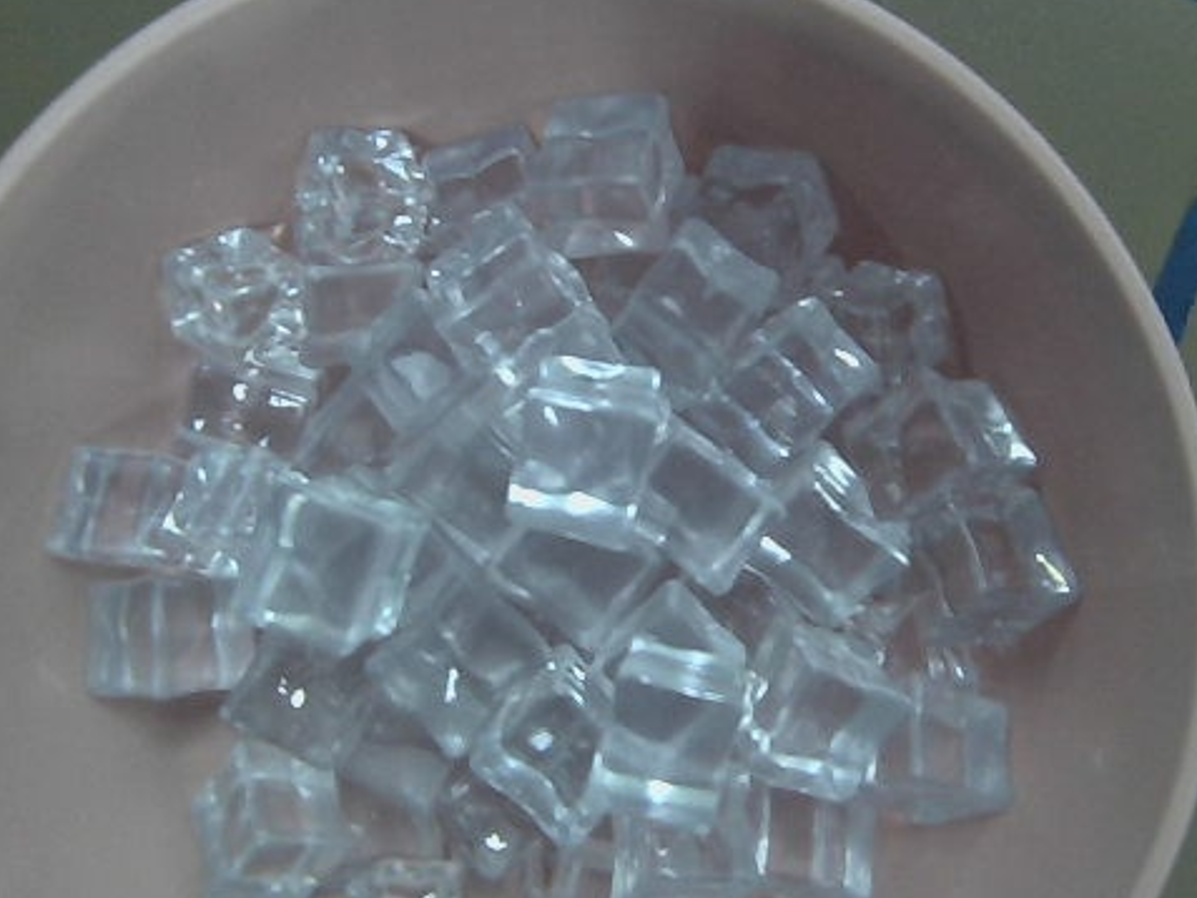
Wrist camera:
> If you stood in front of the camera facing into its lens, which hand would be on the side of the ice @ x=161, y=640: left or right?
right
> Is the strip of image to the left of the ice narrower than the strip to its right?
yes
